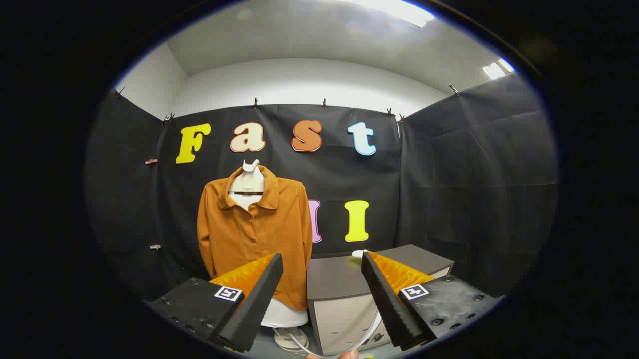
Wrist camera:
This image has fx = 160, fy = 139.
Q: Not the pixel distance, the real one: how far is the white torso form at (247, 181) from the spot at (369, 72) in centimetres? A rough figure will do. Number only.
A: 171
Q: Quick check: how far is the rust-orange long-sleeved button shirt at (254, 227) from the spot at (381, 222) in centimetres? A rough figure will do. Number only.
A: 89
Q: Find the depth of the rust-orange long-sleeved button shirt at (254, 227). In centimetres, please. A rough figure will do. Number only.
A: 52
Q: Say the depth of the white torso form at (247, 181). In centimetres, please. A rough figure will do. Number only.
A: 56
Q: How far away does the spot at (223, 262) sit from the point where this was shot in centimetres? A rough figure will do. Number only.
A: 47
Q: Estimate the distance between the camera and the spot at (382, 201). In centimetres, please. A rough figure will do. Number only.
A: 112
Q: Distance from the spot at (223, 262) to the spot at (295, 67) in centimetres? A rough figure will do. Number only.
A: 171
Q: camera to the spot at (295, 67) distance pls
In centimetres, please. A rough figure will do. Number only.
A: 109
